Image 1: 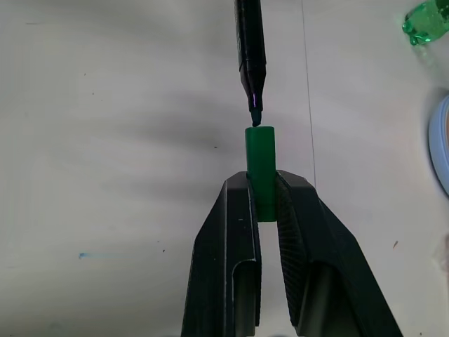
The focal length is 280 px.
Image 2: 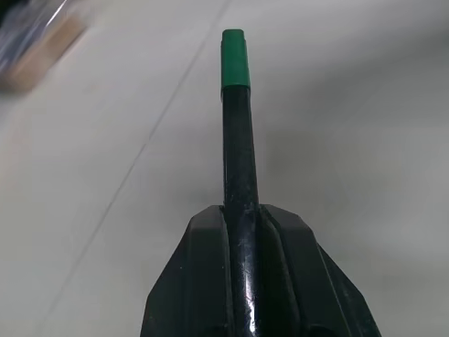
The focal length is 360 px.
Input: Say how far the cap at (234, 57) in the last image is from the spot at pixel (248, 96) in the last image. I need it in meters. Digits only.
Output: 0.016
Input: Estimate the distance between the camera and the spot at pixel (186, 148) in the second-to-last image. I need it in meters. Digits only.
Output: 0.216
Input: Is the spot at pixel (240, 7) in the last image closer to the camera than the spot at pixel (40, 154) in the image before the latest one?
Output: No.
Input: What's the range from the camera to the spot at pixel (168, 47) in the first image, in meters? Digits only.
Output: 0.229
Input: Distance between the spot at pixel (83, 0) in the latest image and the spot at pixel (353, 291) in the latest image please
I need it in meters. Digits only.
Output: 0.596
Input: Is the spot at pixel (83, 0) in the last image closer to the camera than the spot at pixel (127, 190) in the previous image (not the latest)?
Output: No.
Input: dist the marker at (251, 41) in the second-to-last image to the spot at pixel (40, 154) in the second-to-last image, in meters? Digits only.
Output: 0.141
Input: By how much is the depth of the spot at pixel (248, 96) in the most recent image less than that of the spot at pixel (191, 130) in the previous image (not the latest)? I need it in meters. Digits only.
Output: 0.101
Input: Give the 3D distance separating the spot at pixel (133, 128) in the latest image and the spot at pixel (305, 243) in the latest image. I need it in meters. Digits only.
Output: 0.241
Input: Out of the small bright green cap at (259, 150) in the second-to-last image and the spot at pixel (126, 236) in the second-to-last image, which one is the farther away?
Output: spot at pixel (126, 236) in the second-to-last image
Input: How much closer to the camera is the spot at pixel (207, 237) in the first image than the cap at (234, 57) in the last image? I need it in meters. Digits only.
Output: 0.059
